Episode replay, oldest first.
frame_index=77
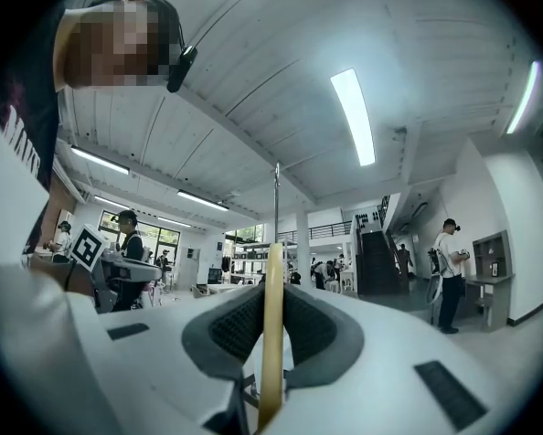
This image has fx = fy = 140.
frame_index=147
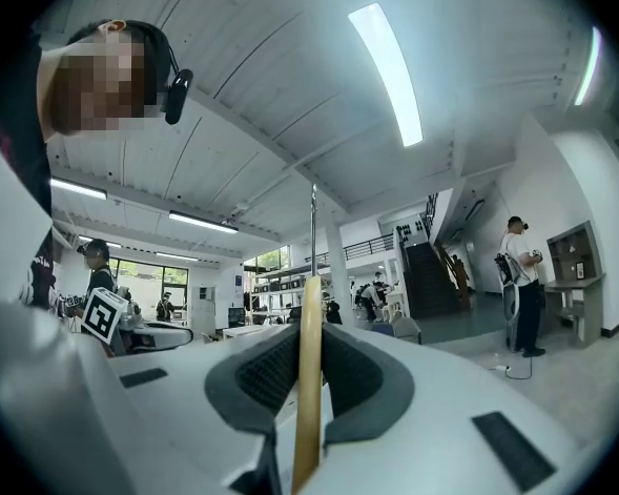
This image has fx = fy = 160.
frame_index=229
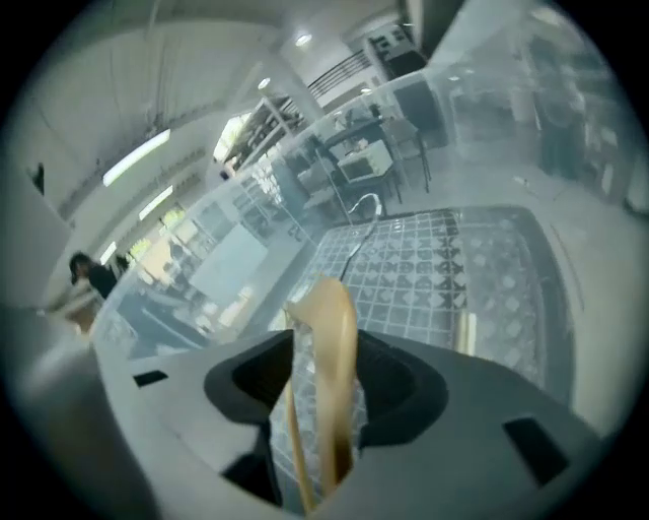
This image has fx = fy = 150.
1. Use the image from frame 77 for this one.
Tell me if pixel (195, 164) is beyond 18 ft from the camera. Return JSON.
{"value": false}
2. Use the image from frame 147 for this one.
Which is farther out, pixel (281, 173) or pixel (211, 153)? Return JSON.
{"value": "pixel (281, 173)"}
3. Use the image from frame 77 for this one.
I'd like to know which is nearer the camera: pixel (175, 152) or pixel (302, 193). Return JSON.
{"value": "pixel (175, 152)"}
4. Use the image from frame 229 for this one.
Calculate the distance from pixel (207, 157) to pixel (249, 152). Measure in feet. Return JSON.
{"value_ft": 8.1}
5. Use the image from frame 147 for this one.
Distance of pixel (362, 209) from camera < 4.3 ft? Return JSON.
{"value": false}
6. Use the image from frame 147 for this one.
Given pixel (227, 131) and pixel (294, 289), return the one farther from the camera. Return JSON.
{"value": "pixel (294, 289)"}
